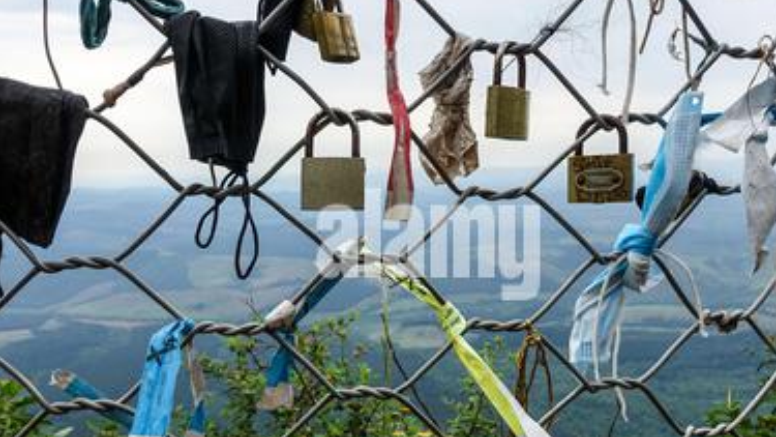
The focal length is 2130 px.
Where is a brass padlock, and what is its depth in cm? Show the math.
Location: (332, 170)
Opposite edges: (332, 110), (334, 206)
Size in the image = sqrt((334 - 332)^2 + (206 - 110)^2) = 96 px
True size: about 5.8 cm
Depth = focal length * true size / size in the image = 2130 * 5.8 / 96 = 128.7 cm
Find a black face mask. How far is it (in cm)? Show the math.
Location: (220, 106)
Opposite edges: (207, 17), (241, 276)
Size in the image = sqrt((241 - 207)^2 + (276 - 17)^2) = 261 px
True size: about 15.8 cm
Depth = focal length * true size / size in the image = 2130 * 15.8 / 261 = 128.9 cm
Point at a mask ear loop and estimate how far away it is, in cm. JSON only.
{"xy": [632, 48], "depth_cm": 142.3}
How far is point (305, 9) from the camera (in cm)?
131.2
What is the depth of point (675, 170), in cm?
139.8
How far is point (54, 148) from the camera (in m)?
1.264
